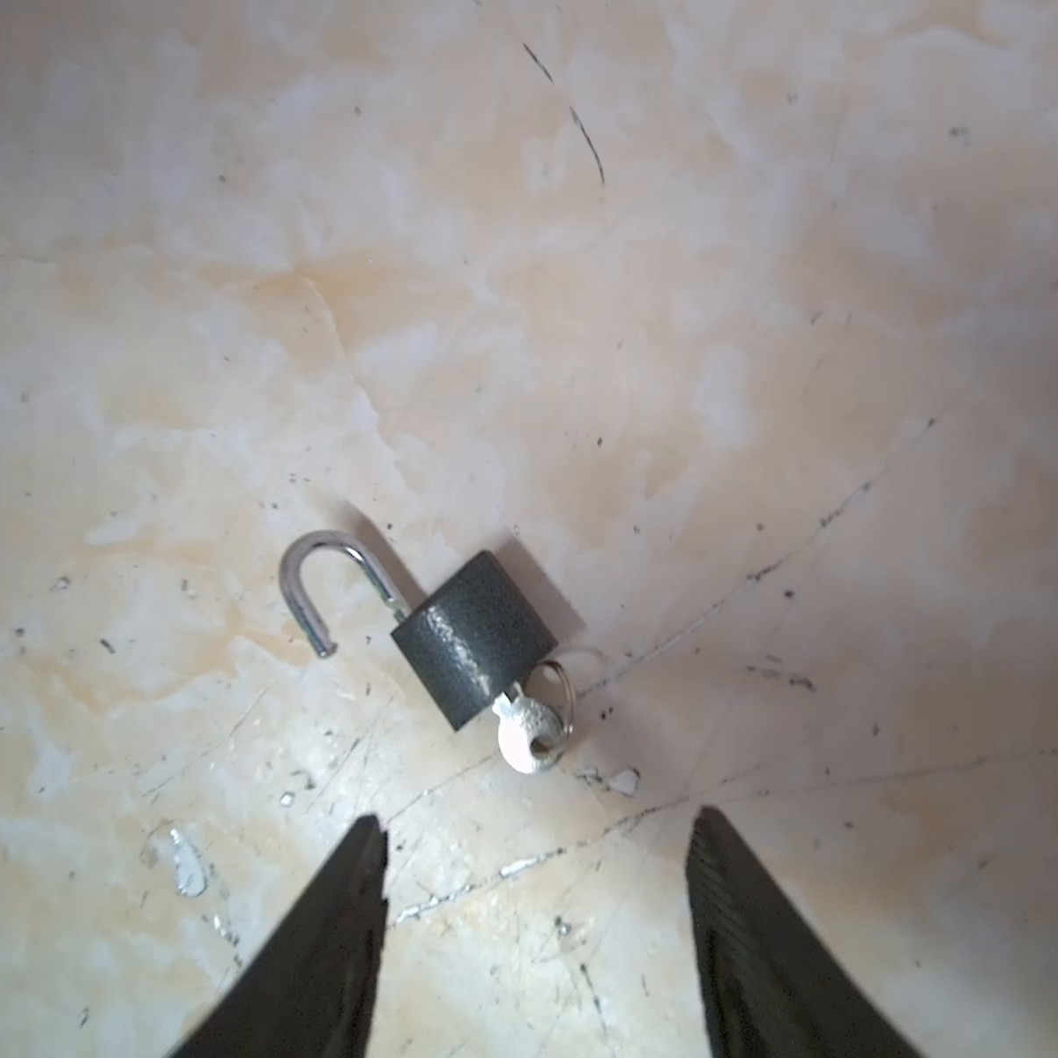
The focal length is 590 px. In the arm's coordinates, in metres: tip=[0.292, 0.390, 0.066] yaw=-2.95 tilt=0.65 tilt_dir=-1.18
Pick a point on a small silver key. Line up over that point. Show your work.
Small silver key: at (530, 733)
Going straight down, the gripper lands at: (556, 773)
Gap right in the picture ~ -0.007 m
Gap up in the picture ~ 0.008 m
Picture right, in the arm's axes = (cos(yaw), sin(yaw)) = (cos(-2.95), sin(-2.95)) = (-0.982, -0.190)
Picture up, in the arm's axes = (-sin(yaw), cos(yaw)) = (0.190, -0.982)
Move = gap right * picture right + gap up * picture up = -0.007 * (-0.982, -0.190) + 0.008 * (0.190, -0.982) = (0.008, -0.007) m
Target = tip + move = (0.292, 0.390) + (0.008, -0.007) = (0.300, 0.383) m
Distance to move = sqrt(0.008**2 + (-0.007)**2) = 0.011 m
Lined up to begin with (within 0.02 m)? 0.011 < 0.02, so yes
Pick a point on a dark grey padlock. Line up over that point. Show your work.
Dark grey padlock: at (470, 647)
Going straight down, the gripper lands at: (556, 773)
Gap right in the picture ~ -0.019 m
Gap up in the picture ~ 0.029 m
Picture right, in the arm's axes = (cos(yaw), sin(yaw)) = (cos(-2.95), sin(-2.95)) = (-0.982, -0.190)
Picture up, in the arm's axes = (-sin(yaw), cos(yaw)) = (0.190, -0.982)
Move = gap right * picture right + gap up * picture up = -0.019 * (-0.982, -0.190) + 0.029 * (0.190, -0.982) = (0.024, -0.025) m
Target = tip + move = (0.292, 0.390) + (0.024, -0.025) = (0.316, 0.365) m
Distance to move = sqrt(0.024**2 + (-0.025)**2) = 0.035 m
Lined up to begin with (within 0.02 m)? 0.035 >= 0.02, so no
